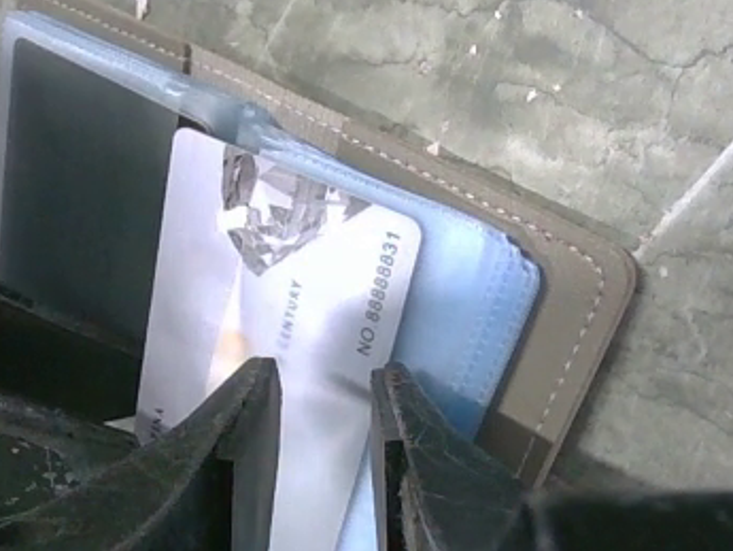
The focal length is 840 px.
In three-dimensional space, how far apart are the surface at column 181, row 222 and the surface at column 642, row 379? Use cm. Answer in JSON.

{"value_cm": 9.4}

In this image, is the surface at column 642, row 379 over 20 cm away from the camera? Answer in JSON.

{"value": false}

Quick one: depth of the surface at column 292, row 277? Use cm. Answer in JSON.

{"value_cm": 15.5}

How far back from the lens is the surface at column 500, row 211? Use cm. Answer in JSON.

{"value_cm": 13.7}

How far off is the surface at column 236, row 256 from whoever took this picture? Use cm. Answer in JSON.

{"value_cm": 16.2}

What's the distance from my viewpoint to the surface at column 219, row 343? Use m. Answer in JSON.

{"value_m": 0.169}

